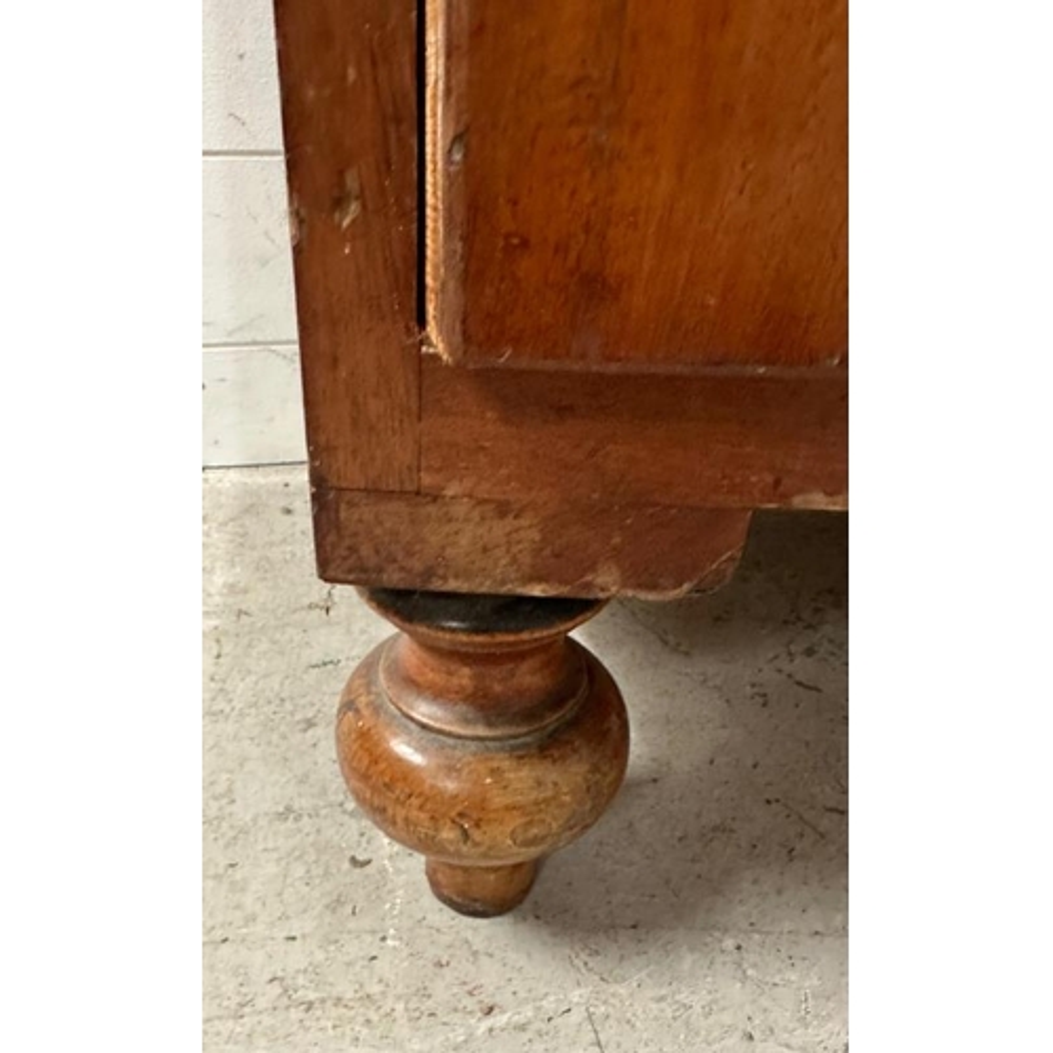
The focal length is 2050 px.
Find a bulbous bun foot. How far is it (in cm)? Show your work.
Location: (481, 738)
Opposite edges: (468, 599), (502, 910)
Size in the image = √((502 - 468)² + (910 - 599)²) = 313 px
Real size ≈ 11.5 cm
Depth = focal length · real size / size in the image = 2050 · 11.5 / 313 = 75.3 cm
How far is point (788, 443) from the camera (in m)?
0.614
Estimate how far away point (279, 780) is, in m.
0.895
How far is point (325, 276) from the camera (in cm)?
58.3
